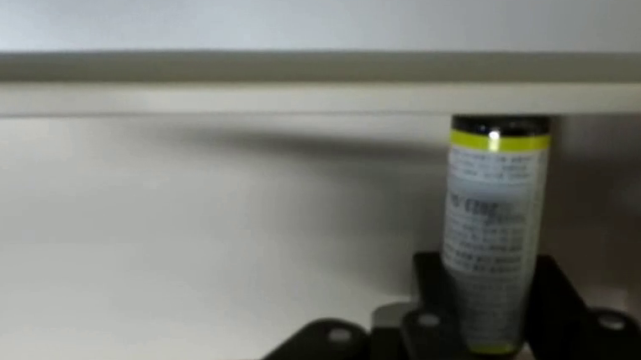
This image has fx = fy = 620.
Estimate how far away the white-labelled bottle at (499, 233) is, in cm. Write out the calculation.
Real span ≈ 2.3 cm
Opposite edges: (444, 229), (538, 237)
Span in the image = sqrt((538 - 444)^2 + (237 - 229)^2) = 94 px
Distance from the camera = focal length * real span / span in the image = 620 * 2.3 / 94 = 15.2 cm
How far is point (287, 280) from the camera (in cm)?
17.8
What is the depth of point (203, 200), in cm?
16.8
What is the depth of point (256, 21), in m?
0.154
